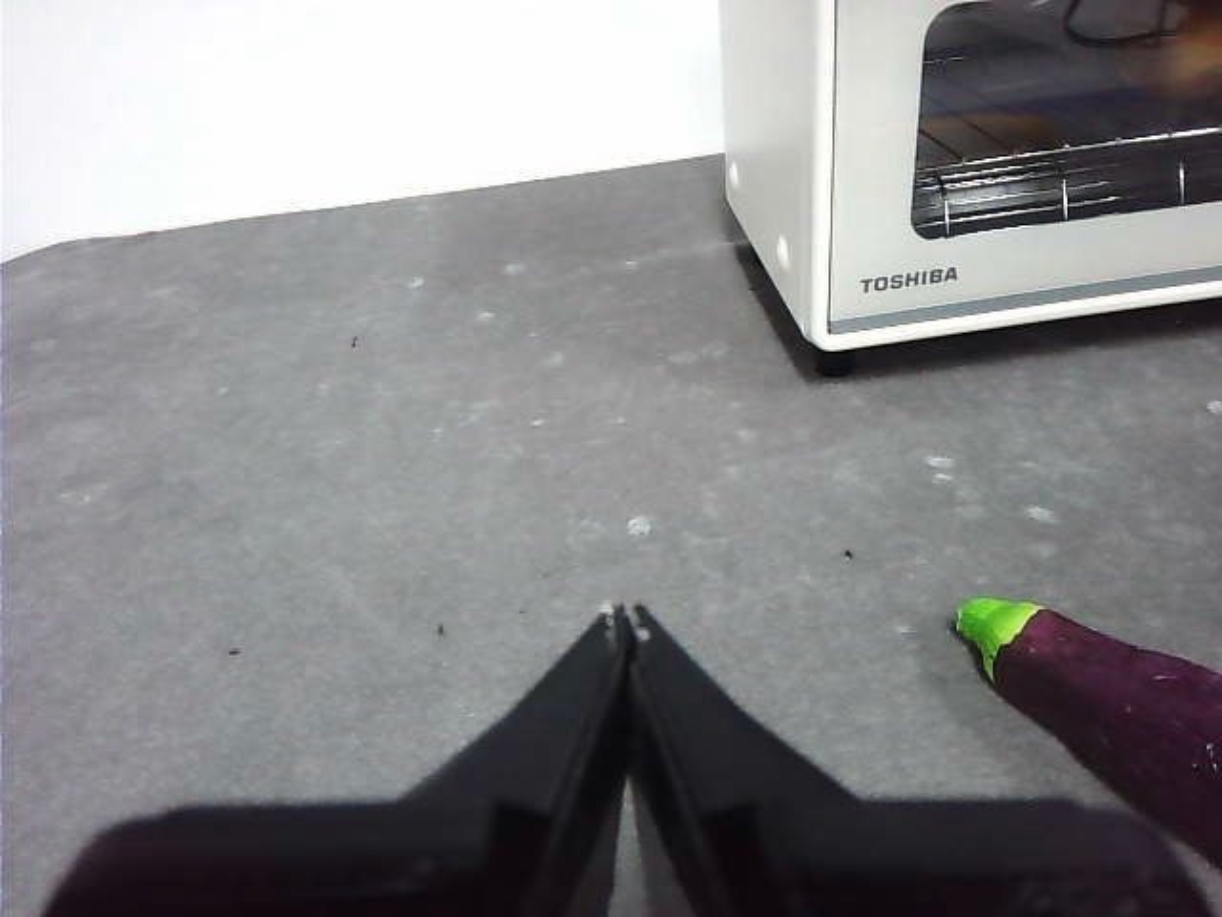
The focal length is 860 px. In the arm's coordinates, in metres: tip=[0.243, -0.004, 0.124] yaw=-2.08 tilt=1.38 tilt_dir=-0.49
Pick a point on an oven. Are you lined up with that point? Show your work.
Oven: pixel (898, 170)
Going straight down, the gripper lands: below the image
Offset right in the image ≈ 0.107 m
Offset up in the image ≈ 0.261 m
Image right, in the arm's axes = (cos(yaw), sin(yaw)) = (cos(-2.08), sin(-2.08)) = (-0.487, -0.873)
Image up, in the arm's axes = (-sin(yaw), cos(yaw)) = (0.873, -0.487)
Move = offset right × image right + offset up × image up = 0.107 × (-0.487, -0.873) + 0.261 × (0.873, -0.487) = (0.176, -0.221) m
New position = tip + move = (0.243, -0.004) + (0.176, -0.221) = (0.419, -0.225) m
Distance to move = √(0.176² + (-0.221)²) = 0.283 m
Lined up (within 0.02 m)? 0.283 ≥ 0.02, so no
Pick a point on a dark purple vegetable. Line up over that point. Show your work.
Dark purple vegetable: pixel (1127, 709)
Going straight down, the gripper lands: below the image
Offset right in the image ≈ 0.115 m
Offset up in the image ≈ 0.062 m
Image right, in the arm's axes = (cos(yaw), sin(yaw)) = (cos(-2.08), sin(-2.08)) = (-0.487, -0.873)
Image up, in the arm's axes = (-sin(yaw), cos(yaw)) = (0.873, -0.487)
Move = offset right × image right + offset up × image up = 0.115 × (-0.487, -0.873) + 0.062 × (0.873, -0.487) = (-0.002, -0.131) m
New position = tip + move = (0.243, -0.004) + (-0.002, -0.131) = (0.241, -0.135) m
Distance to move = √((-0.002)² + (-0.131)²) = 0.131 m
Lined up before moving (within 0.02 m)? 0.131 ≥ 0.02, so no
